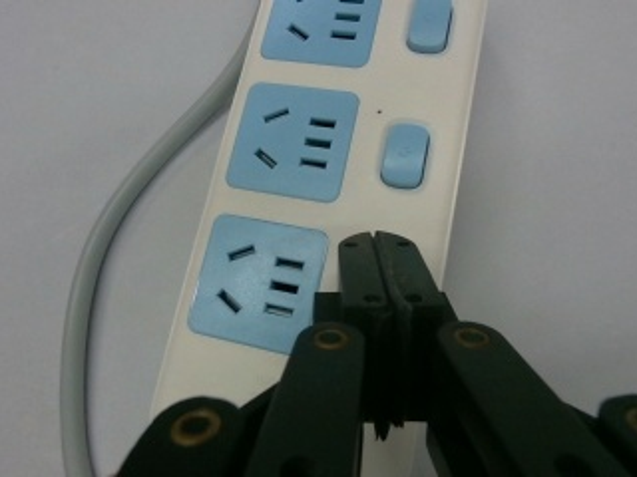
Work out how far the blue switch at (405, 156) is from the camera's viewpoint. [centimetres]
About 11.7 cm
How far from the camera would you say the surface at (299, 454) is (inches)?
About 1.9 in
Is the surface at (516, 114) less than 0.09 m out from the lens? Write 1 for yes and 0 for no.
0
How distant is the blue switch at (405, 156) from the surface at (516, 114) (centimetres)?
About 5.6 cm
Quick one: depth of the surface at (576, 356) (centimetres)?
About 12.5 cm
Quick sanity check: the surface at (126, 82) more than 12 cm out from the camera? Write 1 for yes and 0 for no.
1
